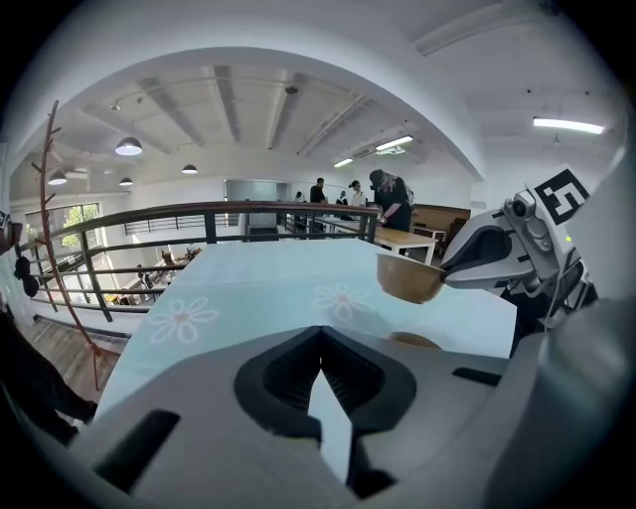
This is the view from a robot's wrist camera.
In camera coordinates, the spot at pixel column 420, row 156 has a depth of 3531 millimeters.
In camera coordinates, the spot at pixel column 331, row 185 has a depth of 6130 millimeters.
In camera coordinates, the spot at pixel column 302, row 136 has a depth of 4450 millimeters.
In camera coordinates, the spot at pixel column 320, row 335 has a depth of 95 millimeters.
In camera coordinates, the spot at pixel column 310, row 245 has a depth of 858 millimeters.
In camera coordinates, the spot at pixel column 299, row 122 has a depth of 3626 millimeters.
